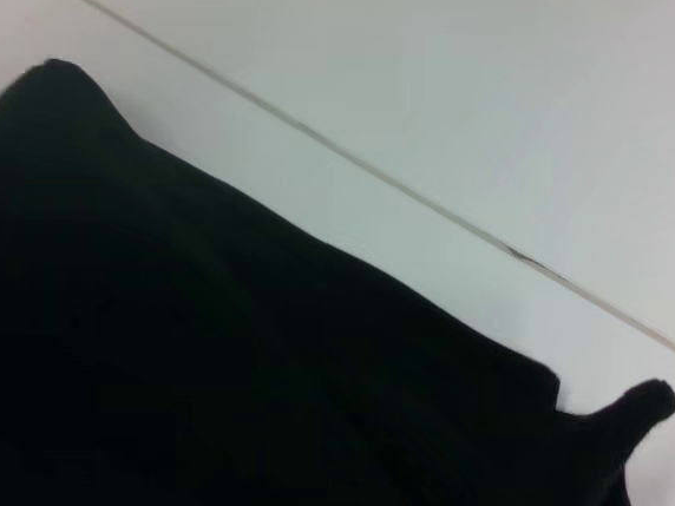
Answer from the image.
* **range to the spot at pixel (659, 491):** 267 mm
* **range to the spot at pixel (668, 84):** 409 mm
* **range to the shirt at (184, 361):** 249 mm
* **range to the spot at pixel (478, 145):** 344 mm
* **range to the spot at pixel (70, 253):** 258 mm
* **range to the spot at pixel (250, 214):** 289 mm
